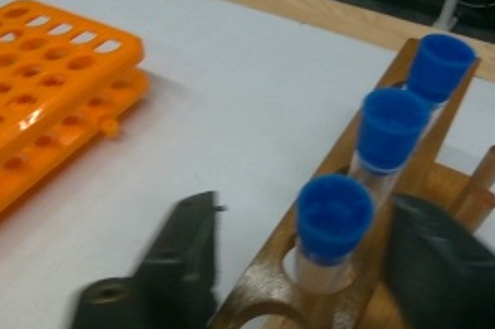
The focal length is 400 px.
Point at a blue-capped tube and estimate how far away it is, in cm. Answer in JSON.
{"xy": [394, 113], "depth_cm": 10.0}
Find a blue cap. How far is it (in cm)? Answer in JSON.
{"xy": [442, 61], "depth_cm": 11.3}
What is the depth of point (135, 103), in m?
0.298
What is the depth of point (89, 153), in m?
0.265
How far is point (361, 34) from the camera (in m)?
0.397
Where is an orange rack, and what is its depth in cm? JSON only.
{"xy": [0, 94], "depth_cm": 23.6}
